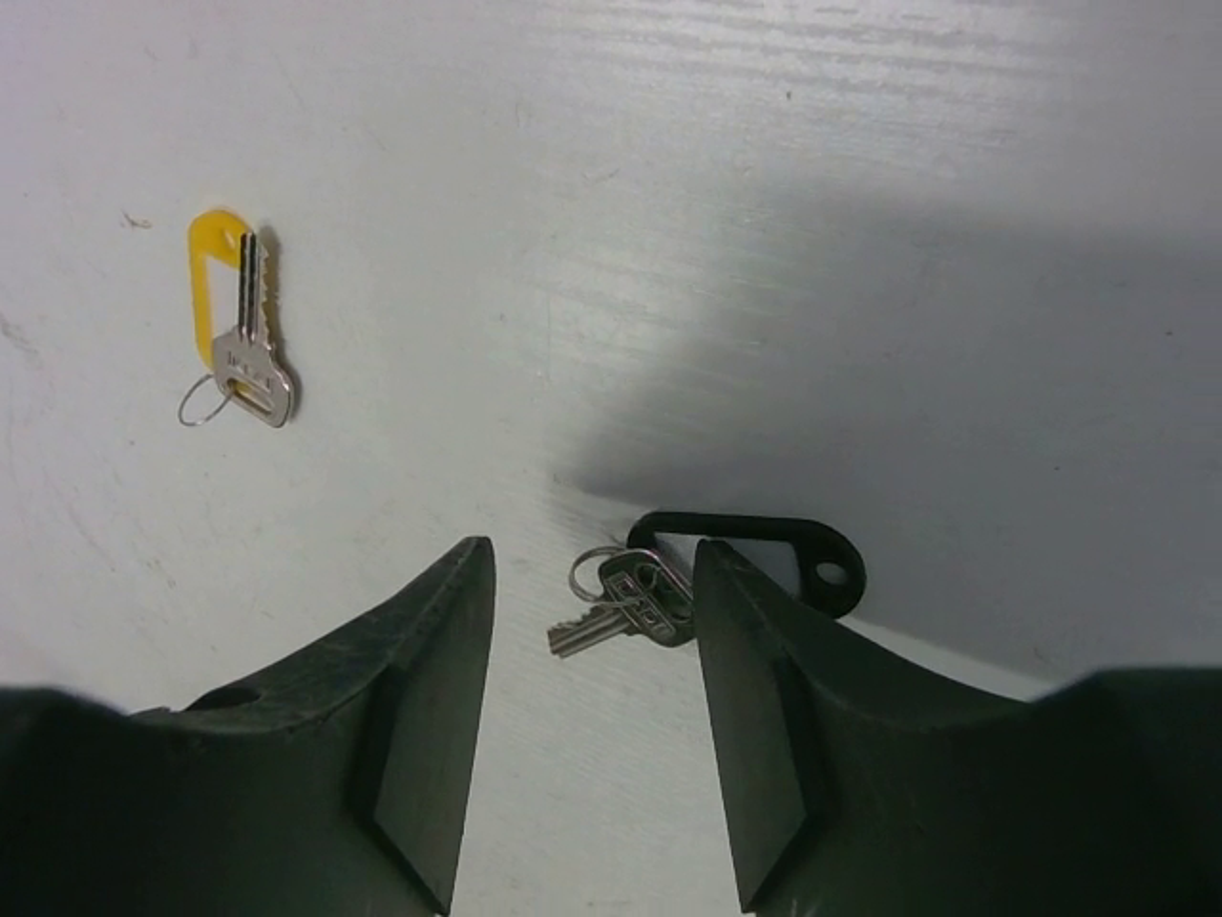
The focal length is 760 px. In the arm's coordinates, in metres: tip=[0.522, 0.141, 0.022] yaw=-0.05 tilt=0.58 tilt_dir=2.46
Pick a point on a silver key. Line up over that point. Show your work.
Silver key: pixel (646, 597)
Where the gripper would land: (621, 518)
Error right in the image ≈ 0.008 m
Error up in the image ≈ -0.017 m
Image right, in the arm's axes = (cos(yaw), sin(yaw)) = (cos(-0.05), sin(-0.05)) = (0.999, -0.050)
Image up, in the arm's axes = (-sin(yaw), cos(yaw)) = (0.050, 0.999)
Move = error right * image right + error up * image up = 0.008 * (0.999, -0.050) + (-0.017) * (0.050, 0.999) = (0.007, -0.017) m
New position = tip + move = (0.522, 0.141) + (0.007, -0.017) = (0.529, 0.124) m
Distance to move = sqrt(0.007^2 + (-0.017)^2) = 0.018 m
Lined up before moving (within 0.02 m)? 0.018 < 0.02, so yes
